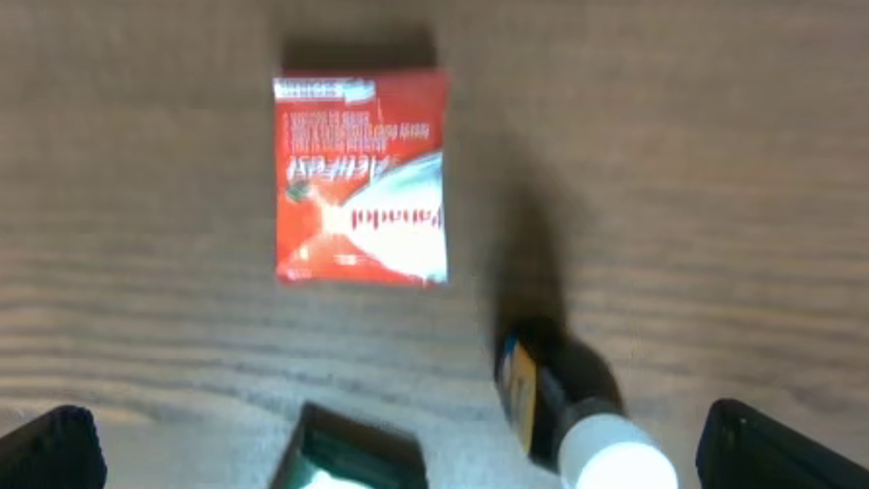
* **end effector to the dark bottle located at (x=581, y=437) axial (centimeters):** 7.4
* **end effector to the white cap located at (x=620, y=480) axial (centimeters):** 6.0
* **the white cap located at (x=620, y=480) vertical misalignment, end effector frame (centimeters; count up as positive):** -7.9
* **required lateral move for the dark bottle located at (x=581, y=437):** right
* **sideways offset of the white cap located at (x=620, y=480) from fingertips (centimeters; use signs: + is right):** +6.9
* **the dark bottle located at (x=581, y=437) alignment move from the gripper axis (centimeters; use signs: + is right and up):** [+6.1, -7.6]
